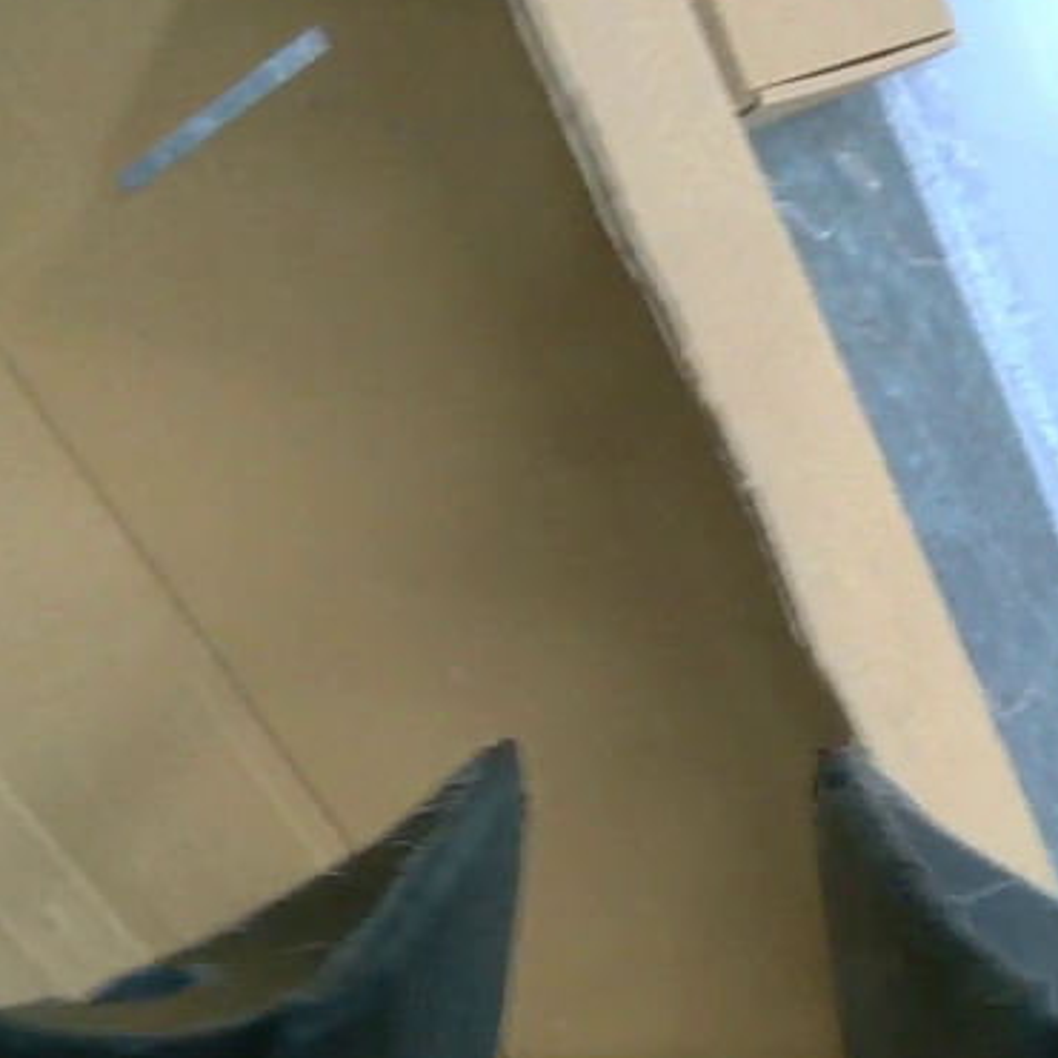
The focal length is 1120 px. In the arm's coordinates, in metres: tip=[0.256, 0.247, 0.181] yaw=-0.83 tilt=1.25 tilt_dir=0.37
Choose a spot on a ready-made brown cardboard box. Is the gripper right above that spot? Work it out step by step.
Ready-made brown cardboard box: at (295, 470)
Where the gripper would land: (137, 815)
Offset right in the image ~ -0.003 m
Offset up in the image ~ 0.066 m
Image right, in the arm's axes = (cos(yaw), sin(yaw)) = (cos(-0.83), sin(-0.83)) = (0.675, -0.738)
Image up, in the arm's axes = (-sin(yaw), cos(yaw)) = (0.738, 0.675)
Move = offset right * image right + offset up * image up = -0.003 * (0.675, -0.738) + 0.066 * (0.738, 0.675) = (0.047, 0.047) m
Target = tip + move = (0.256, 0.247) + (0.047, 0.047) = (0.303, 0.294) m
Distance to move = sqrt(0.047**2 + 0.047**2) = 0.066 m
Lined up (within 0.02 m)? 0.066 >= 0.02, so no
